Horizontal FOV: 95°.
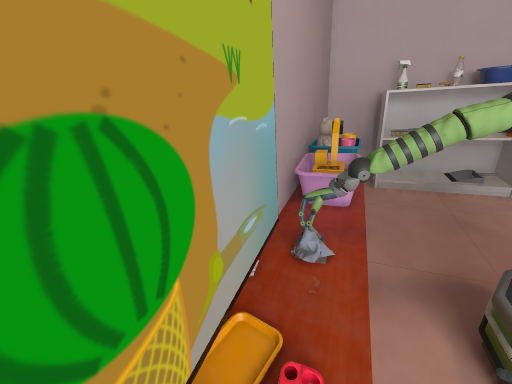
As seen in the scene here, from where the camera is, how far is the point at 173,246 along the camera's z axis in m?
0.304

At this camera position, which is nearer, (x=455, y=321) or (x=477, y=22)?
(x=455, y=321)

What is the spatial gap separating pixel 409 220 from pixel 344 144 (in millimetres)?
794

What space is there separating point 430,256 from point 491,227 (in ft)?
2.012

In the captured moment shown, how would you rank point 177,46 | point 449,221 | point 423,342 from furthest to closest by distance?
point 449,221 > point 423,342 > point 177,46

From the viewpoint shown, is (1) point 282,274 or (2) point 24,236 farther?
(1) point 282,274

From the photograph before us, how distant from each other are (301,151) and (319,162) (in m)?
0.272

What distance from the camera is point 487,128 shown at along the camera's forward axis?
22.15 inches

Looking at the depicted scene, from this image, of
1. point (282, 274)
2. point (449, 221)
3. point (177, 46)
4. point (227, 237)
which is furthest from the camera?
point (449, 221)

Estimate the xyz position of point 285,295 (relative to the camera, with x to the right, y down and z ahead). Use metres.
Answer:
(0.079, 0.277, 0.634)

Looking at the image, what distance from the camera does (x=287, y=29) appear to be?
3.169 feet

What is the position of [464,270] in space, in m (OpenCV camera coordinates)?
(1.052, 0.396, 1.193)

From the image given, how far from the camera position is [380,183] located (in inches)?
88.09

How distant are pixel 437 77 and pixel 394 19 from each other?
624 mm

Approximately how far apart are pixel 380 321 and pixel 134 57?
1165 millimetres

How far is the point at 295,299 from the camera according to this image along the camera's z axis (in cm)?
61.9

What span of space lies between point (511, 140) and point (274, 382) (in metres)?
2.669

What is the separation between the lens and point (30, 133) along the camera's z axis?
158mm

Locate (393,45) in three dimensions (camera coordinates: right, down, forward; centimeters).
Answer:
(121.9, -129.9, 209.6)

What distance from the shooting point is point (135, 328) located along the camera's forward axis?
25.5 centimetres

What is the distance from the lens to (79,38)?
0.182m

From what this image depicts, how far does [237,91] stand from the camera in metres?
0.448
